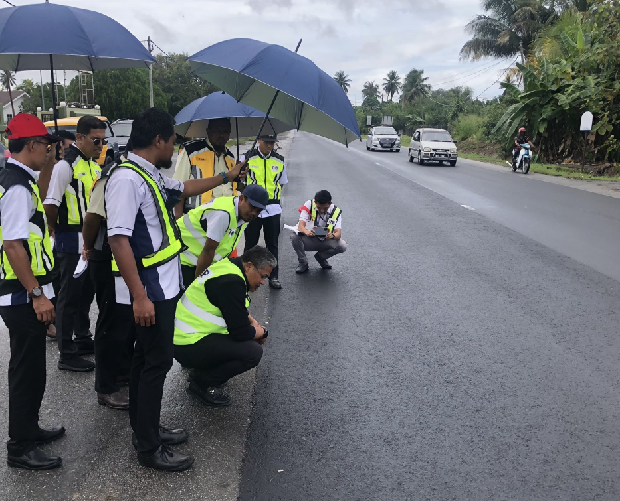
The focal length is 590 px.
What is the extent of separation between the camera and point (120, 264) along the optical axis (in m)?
3.06

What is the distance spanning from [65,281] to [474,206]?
10.7m

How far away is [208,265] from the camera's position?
467 cm

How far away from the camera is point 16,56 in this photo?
18.7ft

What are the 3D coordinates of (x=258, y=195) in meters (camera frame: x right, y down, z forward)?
(-0.40, -0.43, 4.51)

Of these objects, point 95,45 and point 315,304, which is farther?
point 315,304

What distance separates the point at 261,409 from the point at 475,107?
184 ft

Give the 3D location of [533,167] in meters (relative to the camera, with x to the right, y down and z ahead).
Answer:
(9.56, -3.55, 25.01)

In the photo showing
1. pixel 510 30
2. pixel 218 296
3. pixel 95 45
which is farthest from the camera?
pixel 510 30

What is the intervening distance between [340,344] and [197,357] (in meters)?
1.78

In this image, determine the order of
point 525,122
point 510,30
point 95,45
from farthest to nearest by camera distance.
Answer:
point 510,30 > point 525,122 > point 95,45

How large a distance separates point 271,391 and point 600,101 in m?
20.5

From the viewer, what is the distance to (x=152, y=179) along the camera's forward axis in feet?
10.4

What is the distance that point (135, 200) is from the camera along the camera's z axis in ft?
10.0

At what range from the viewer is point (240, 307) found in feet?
12.4

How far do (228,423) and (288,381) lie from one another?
0.75 metres

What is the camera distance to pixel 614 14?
1775 cm

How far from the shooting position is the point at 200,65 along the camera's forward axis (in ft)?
18.7

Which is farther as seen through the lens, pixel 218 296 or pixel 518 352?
pixel 518 352

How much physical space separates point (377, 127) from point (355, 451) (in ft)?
123

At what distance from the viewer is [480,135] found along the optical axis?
127ft

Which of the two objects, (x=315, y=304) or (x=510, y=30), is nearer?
(x=315, y=304)

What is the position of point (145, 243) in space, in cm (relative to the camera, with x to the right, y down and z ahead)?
(-89, -4, 316)
